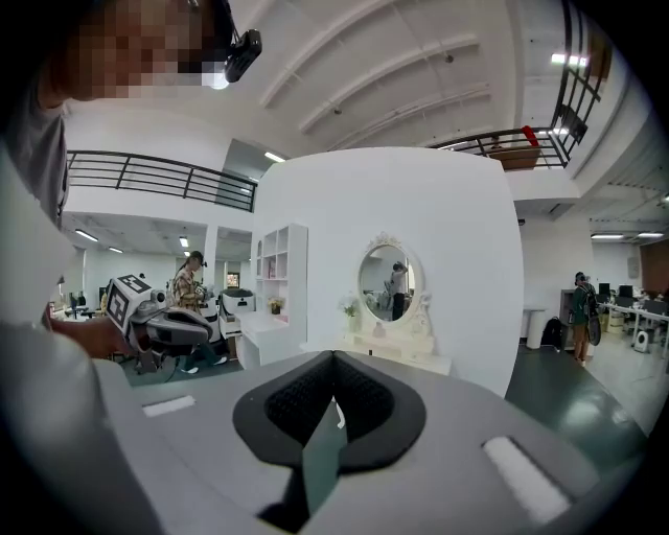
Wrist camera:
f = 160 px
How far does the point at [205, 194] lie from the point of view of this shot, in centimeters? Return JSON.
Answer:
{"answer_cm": 260.5}
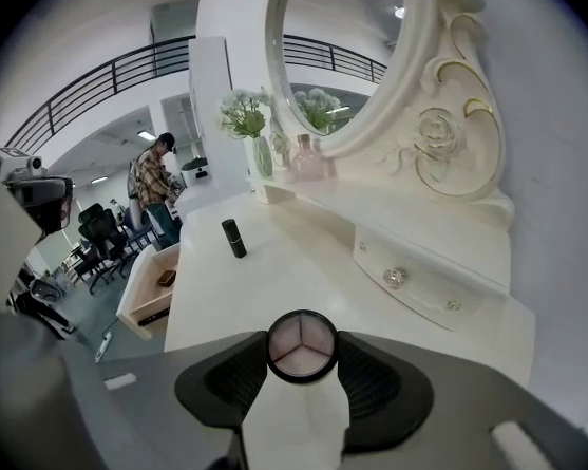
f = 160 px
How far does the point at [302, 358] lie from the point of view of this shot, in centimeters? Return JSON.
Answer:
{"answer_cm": 7.9}
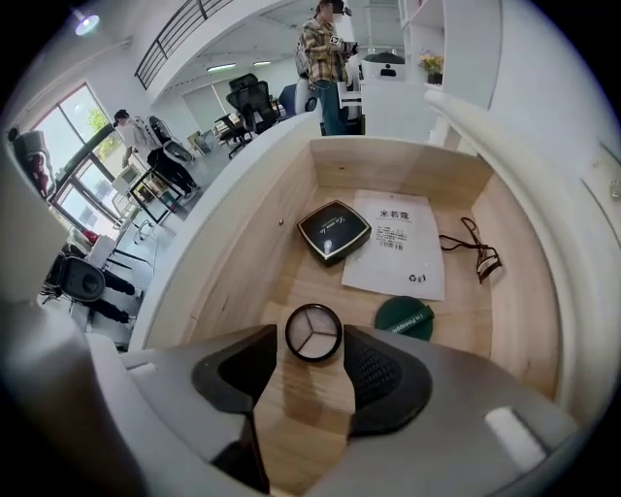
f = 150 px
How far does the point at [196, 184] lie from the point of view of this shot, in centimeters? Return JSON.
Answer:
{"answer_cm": 194.7}
